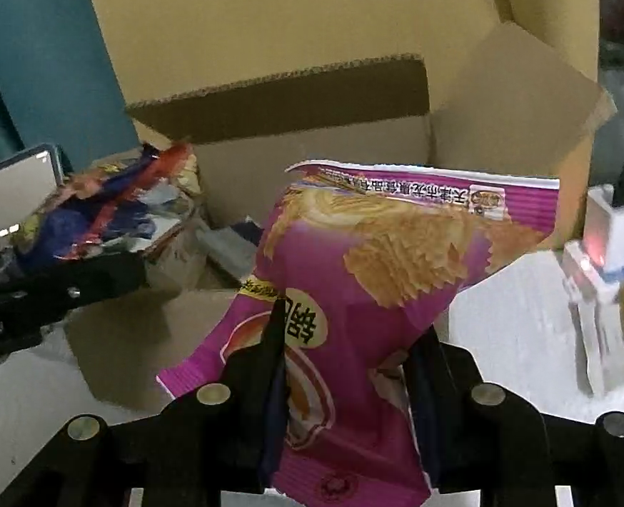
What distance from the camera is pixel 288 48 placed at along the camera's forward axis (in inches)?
14.02

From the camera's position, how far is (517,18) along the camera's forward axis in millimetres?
271

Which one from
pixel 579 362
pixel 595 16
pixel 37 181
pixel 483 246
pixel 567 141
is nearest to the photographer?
pixel 483 246

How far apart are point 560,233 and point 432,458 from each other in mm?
351

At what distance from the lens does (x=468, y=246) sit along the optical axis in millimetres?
92

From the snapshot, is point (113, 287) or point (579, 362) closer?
point (113, 287)

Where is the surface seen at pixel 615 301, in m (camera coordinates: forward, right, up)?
(0.280, 0.231, -0.045)

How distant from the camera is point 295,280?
0.11 metres

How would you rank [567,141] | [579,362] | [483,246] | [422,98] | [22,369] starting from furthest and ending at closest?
[22,369] → [422,98] → [579,362] → [567,141] → [483,246]

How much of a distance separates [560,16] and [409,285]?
0.24 meters

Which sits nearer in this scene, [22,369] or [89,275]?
[89,275]

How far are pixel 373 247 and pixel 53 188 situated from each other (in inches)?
19.69

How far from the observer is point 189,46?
0.37m

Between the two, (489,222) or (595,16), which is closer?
(489,222)

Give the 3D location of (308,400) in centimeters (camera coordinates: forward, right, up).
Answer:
(10.2, -0.1, -3.5)

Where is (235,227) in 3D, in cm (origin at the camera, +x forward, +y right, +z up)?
(41.6, -7.3, 2.4)

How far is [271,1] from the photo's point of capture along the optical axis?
327 mm

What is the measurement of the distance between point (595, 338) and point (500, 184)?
250 mm

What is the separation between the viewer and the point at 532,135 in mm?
198

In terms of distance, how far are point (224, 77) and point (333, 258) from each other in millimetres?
337

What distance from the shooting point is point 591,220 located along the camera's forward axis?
30.7cm

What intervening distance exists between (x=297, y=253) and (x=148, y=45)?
1.175ft

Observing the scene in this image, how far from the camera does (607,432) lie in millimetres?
62
